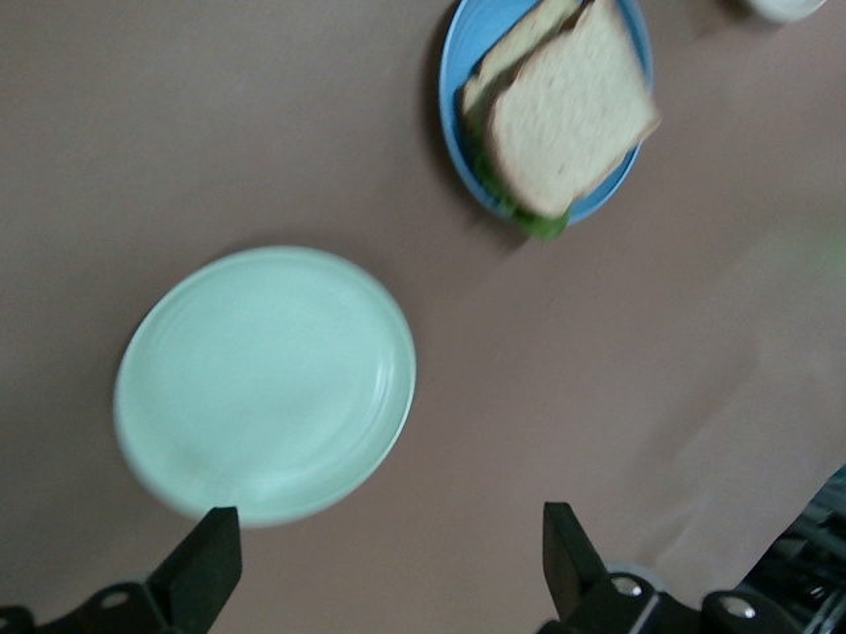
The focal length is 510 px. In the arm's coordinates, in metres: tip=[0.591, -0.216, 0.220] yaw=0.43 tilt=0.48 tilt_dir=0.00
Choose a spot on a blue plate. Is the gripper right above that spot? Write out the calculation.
Blue plate: pixel (480, 20)
Spot straight below the gripper: (273, 332)
Offset right in the image: about 0.169 m
Offset up in the image: about 0.213 m
Image right, in the arm's axes = (cos(yaw), sin(yaw)) = (cos(0.43), sin(0.43)) = (0.909, 0.417)
Image up, in the arm's axes = (-sin(yaw), cos(yaw)) = (-0.417, 0.909)
Move = offset right * image right + offset up * image up = 0.169 * (0.909, 0.417) + 0.213 * (-0.417, 0.909) = (0.065, 0.264) m
New position = tip + move = (0.591, -0.216) + (0.065, 0.264) = (0.656, 0.048) m
Distance to move = sqrt(0.065^2 + 0.264^2) = 0.272 m
Lined up (within 0.02 m)? 0.272 >= 0.02, so no
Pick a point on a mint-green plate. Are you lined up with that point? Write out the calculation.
Mint-green plate: pixel (266, 386)
Spot straight below the gripper: (273, 332)
Offset right in the image: about -0.009 m
Offset up in the image: about -0.039 m
Image right, in the arm's axes = (cos(yaw), sin(yaw)) = (cos(0.43), sin(0.43)) = (0.909, 0.417)
Image up, in the arm's axes = (-sin(yaw), cos(yaw)) = (-0.417, 0.909)
Move = offset right * image right + offset up * image up = -0.009 * (0.909, 0.417) + (-0.039) * (-0.417, 0.909) = (0.008, -0.039) m
New position = tip + move = (0.591, -0.216) + (0.008, -0.039) = (0.599, -0.255) m
Distance to move = sqrt(0.008^2 + (-0.039)^2) = 0.040 m
Lined up (within 0.02 m)? 0.040 >= 0.02, so no
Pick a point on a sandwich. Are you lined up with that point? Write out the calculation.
Sandwich: pixel (557, 105)
Spot straight below the gripper: (273, 332)
Offset right in the image: about 0.195 m
Offset up in the image: about 0.150 m
Image right, in the arm's axes = (cos(yaw), sin(yaw)) = (cos(0.43), sin(0.43)) = (0.909, 0.417)
Image up, in the arm's axes = (-sin(yaw), cos(yaw)) = (-0.417, 0.909)
Move = offset right * image right + offset up * image up = 0.195 * (0.909, 0.417) + 0.150 * (-0.417, 0.909) = (0.115, 0.218) m
New position = tip + move = (0.591, -0.216) + (0.115, 0.218) = (0.706, 0.002) m
Distance to move = sqrt(0.115^2 + 0.218^2) = 0.246 m
Lined up (within 0.02 m)? 0.246 >= 0.02, so no
